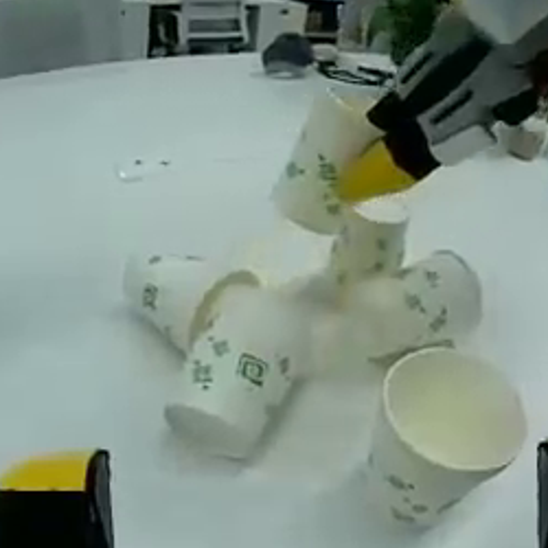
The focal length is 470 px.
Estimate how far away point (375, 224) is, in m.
0.358
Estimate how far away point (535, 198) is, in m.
0.671
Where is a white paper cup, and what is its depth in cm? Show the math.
Location: (369, 246)
Edge pixels: (334, 244), (404, 244)
Size in the image = 404 - 334 = 70 px
Physical size ~ 5.7 cm
Depth = focal length * physical size / size in the image = 470 * 5.7 / 70 = 38.3 cm
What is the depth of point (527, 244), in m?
0.537
